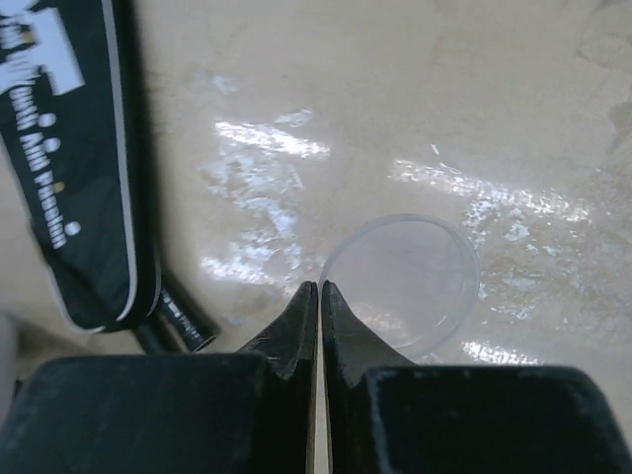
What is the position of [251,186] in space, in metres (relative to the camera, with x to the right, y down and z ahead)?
(-0.063, -0.050, 0.340)

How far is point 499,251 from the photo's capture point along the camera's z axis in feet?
0.968

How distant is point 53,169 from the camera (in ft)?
1.124

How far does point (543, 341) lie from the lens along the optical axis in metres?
0.291

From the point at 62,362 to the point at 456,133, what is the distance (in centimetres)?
30.6

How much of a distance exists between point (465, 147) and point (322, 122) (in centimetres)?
11.6

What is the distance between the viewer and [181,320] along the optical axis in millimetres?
339

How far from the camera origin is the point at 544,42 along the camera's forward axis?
27.9 cm

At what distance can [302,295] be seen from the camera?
0.411 ft

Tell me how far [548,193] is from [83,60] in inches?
16.05

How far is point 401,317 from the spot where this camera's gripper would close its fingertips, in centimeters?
18.0

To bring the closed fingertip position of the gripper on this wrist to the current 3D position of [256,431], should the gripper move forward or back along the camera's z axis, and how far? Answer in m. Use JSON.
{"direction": "back", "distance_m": 0.112}

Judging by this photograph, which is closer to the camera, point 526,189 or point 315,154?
point 526,189

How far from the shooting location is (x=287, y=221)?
334 millimetres

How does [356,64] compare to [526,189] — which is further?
[356,64]

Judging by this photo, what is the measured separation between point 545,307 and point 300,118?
244 millimetres

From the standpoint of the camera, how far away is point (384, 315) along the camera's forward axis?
0.315 m

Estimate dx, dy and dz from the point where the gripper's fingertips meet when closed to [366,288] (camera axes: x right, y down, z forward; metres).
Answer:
(0.036, 0.019, 0.168)

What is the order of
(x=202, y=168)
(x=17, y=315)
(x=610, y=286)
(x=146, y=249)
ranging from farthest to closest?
1. (x=17, y=315)
2. (x=202, y=168)
3. (x=146, y=249)
4. (x=610, y=286)

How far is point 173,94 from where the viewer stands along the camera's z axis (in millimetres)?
353

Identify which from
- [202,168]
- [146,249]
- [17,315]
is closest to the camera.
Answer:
[146,249]

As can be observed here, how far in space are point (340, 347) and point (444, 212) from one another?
0.241m

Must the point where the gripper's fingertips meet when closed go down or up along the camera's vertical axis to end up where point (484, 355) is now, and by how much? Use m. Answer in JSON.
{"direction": "down", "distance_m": 0.070}

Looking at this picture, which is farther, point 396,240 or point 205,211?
point 205,211

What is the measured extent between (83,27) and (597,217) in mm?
455

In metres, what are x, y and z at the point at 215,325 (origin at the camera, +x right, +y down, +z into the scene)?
(-0.099, 0.076, 0.357)

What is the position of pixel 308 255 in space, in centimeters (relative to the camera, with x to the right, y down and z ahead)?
(-1.3, 1.0, 33.1)
